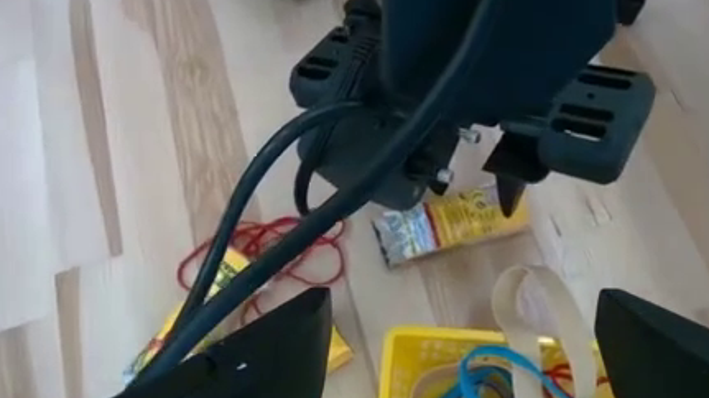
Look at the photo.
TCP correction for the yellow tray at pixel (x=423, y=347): 0.6 cm to the left, then 10.9 cm down
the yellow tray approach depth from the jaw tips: 14.6 cm
